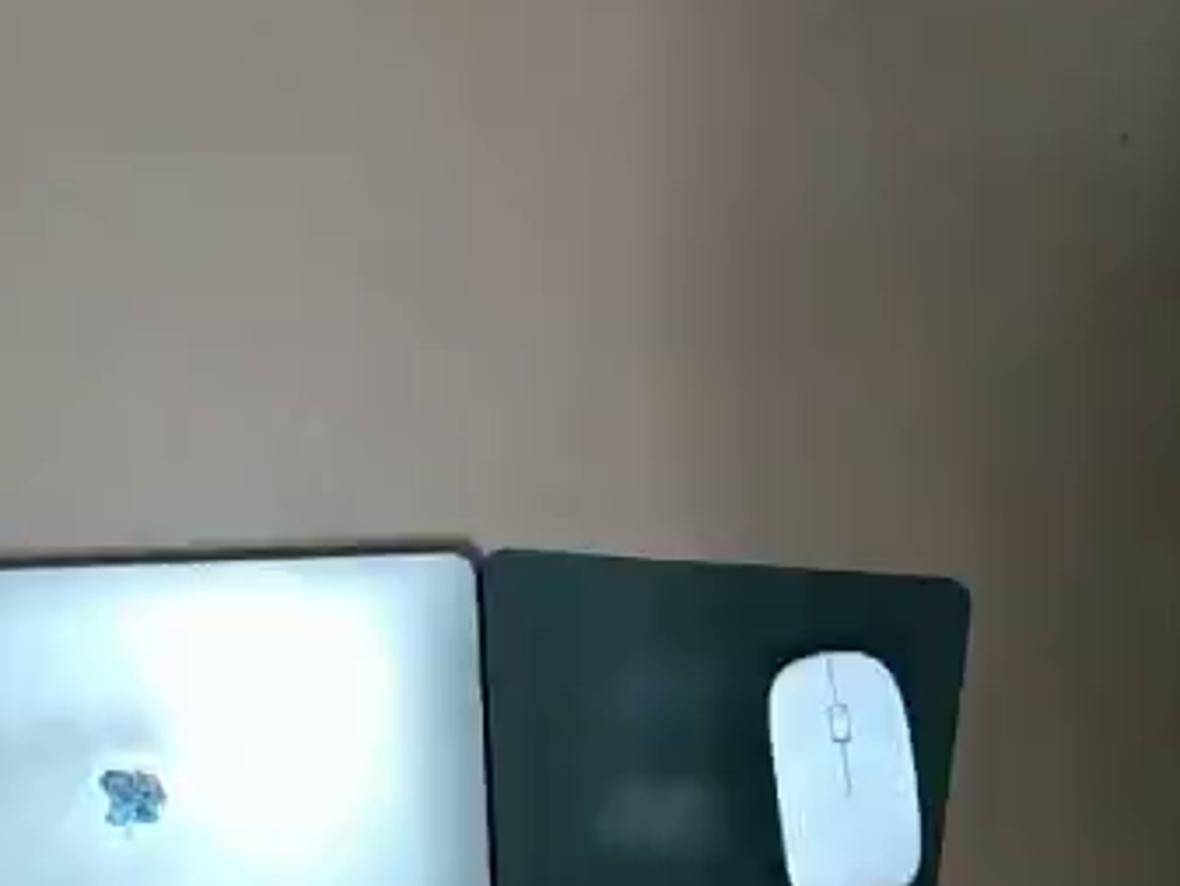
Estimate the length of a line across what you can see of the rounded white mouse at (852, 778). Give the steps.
Real span: about 5.8 cm
Edges: (774, 788), (913, 771)
Span in pixels = sqrt((913 - 774)^2 + (788 - 771)^2) = 140 px
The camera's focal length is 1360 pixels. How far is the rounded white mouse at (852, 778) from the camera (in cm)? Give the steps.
Depth = focal length * real span / span in pixels = 1360 * 5.8 / 140 = 56.3 cm
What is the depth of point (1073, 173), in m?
0.550
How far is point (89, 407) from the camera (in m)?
0.580
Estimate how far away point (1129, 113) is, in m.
0.546
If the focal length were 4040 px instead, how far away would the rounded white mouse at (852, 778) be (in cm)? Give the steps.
Depth = focal length * real span / span in pixels = 4040 * 5.8 / 140 = 167.4 cm
